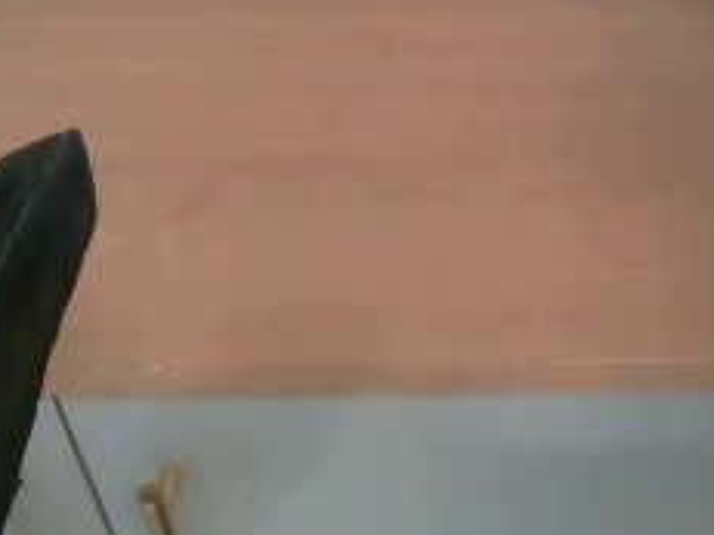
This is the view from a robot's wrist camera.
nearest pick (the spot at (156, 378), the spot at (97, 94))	spot at (156, 378)
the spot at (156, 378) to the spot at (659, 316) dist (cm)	20.6
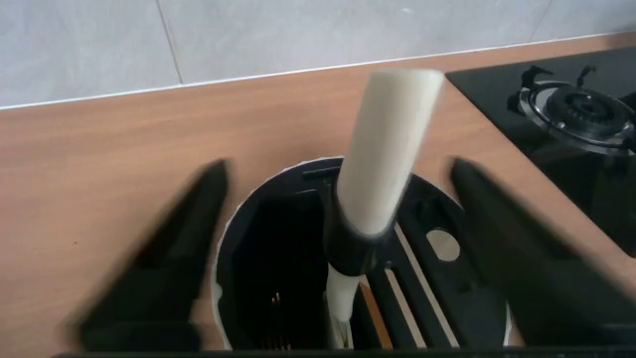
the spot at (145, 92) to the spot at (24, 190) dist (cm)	19.9
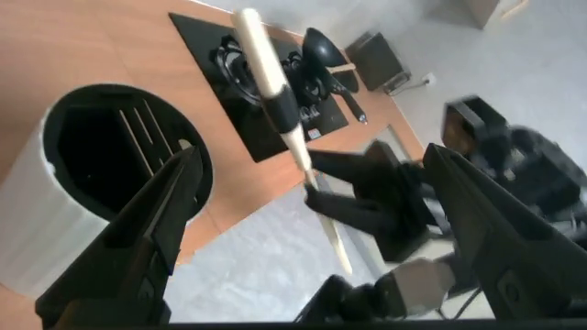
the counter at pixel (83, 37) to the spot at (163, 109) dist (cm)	35.8
